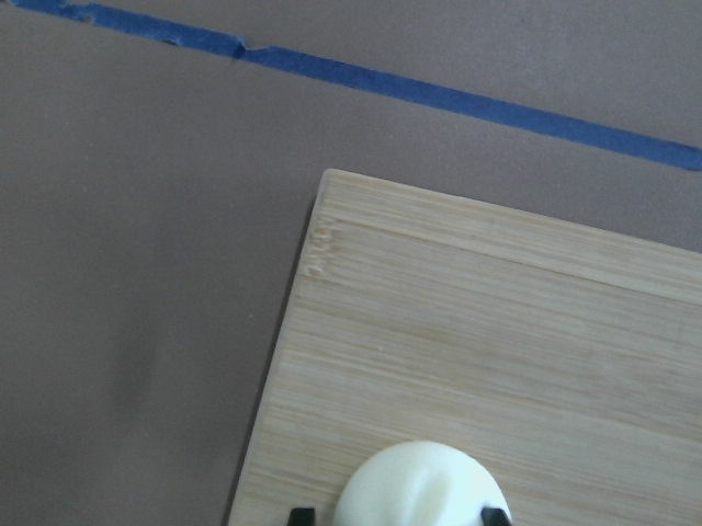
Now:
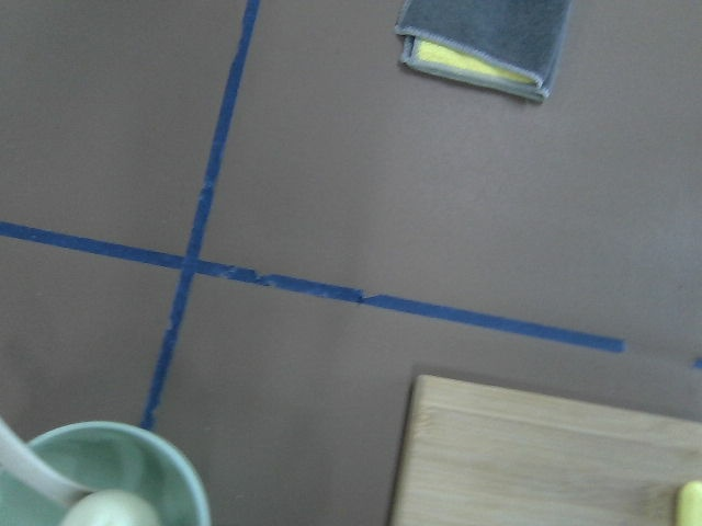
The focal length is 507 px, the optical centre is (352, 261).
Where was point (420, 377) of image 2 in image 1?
[324, 173]
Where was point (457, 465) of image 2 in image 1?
[380, 327]
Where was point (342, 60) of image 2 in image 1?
out of view
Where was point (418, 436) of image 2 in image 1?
[309, 270]
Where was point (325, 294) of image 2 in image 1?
[178, 39]
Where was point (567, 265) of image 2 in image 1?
[605, 24]
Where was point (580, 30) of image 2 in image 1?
out of view
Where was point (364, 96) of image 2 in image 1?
out of view
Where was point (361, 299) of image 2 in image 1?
[239, 52]
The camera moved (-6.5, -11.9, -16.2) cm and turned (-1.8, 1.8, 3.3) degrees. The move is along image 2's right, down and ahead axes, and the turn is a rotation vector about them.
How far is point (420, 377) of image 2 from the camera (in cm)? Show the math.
Match in image 1: (324, 173)
Lens distortion: small
Corrected for the turn = (324, 173) rotated by (1.8, -1.8, -3.3) degrees = (302, 159)
Shift in y = 159 − 377 = -218 px
Pixels from centre = 159 − 261 = -102 px
Depth = (focal length × move down − pixels from centre × move ahead) / shift = (507 × (-11.9) − (-102) × (-16.2)) / (-218) = (-6033.3 − 1652.4) / (-218) = -7685.7 / (-218) = 35.3 cm
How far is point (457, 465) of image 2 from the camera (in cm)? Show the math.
Match in image 1: (380, 327)
Lens distortion: small
Corrected for the turn = (380, 327) rotated by (1.8, -1.8, -3.3) degrees = (367, 310)
Shift in y = 310 − 465 = -155 px
Pixels from centre = 310 − 261 = 49 px
Depth = (focal length × move down − pixels from centre × move ahead) / shift = (507 × (-11.9) − 49 × (-16.2)) / (-155) = (-6033.3 − (-793.8)) / (-155) = -5239.5 / (-155) = 33.8 cm
